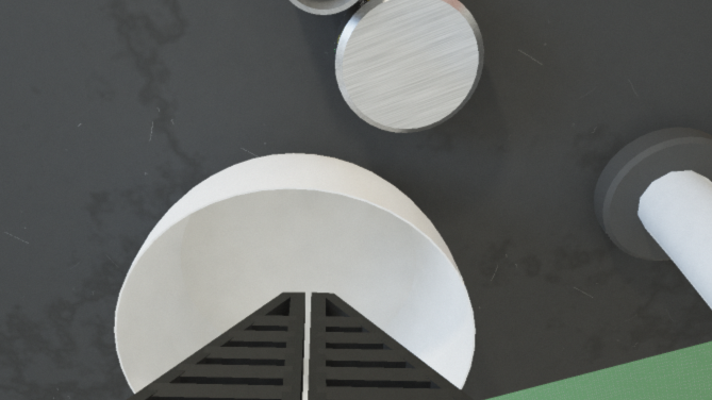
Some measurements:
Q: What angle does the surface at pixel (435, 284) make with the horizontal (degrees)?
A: 69
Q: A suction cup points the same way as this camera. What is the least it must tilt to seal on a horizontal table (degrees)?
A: 26
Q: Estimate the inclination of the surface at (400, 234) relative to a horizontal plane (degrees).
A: 0
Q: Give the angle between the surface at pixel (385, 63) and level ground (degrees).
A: 0
